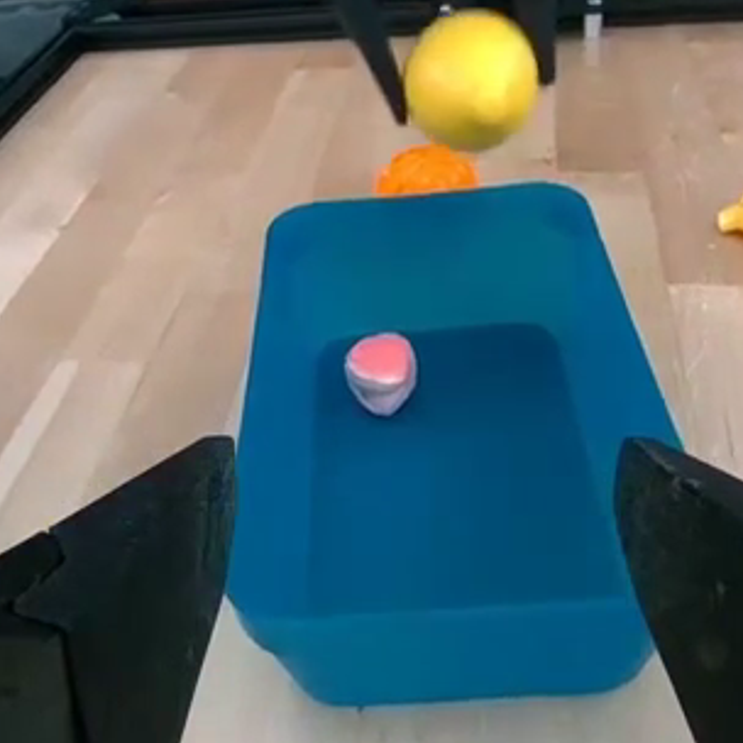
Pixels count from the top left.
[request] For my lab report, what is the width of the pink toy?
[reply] 1.0 in.
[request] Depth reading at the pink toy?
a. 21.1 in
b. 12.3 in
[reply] b
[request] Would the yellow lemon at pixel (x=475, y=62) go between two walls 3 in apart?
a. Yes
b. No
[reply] a
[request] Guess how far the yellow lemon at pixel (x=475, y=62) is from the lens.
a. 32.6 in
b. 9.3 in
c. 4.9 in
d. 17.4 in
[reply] b
